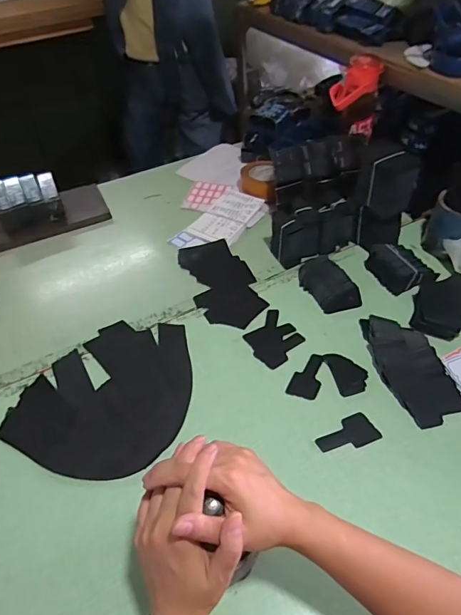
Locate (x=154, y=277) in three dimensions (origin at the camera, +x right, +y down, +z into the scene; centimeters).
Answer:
(-15.1, -6.0, 83.6)

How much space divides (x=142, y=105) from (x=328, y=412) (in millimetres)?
1177

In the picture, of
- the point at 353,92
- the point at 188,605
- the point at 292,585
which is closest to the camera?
the point at 188,605

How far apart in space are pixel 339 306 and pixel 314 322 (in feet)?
0.193

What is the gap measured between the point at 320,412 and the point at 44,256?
2.127 feet

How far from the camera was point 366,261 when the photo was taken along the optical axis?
32.18 inches

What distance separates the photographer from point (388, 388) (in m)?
0.635

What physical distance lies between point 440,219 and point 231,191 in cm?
45.5

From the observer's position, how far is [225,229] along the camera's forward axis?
2.971 feet

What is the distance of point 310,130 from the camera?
43.07 inches

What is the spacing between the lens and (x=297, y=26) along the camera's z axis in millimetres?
1014

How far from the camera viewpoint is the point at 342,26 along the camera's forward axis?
2.980ft

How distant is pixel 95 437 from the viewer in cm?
61.2

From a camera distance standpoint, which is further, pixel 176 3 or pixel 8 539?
pixel 176 3

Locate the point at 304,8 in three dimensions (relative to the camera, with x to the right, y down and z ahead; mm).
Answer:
(174, -699, 979)

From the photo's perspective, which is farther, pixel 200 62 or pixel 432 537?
pixel 200 62

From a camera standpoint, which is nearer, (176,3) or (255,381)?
(255,381)

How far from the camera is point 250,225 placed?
928 mm

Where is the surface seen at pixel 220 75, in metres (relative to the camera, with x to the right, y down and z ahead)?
(-0.030, -0.734, 1.325)

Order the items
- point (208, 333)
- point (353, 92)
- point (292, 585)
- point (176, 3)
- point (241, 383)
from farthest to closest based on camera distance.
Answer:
point (176, 3), point (353, 92), point (208, 333), point (241, 383), point (292, 585)

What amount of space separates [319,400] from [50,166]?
168.1 centimetres

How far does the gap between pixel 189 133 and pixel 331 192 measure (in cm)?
80.7

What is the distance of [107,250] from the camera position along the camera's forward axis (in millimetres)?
896
